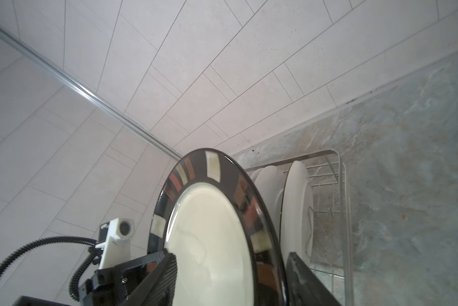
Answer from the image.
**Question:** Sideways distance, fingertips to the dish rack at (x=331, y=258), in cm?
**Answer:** 20.1 cm right.

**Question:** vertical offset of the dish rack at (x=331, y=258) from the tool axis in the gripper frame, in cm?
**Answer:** 21.8 cm down.

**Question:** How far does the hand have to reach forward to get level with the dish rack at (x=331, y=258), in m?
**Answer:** 0.160 m.

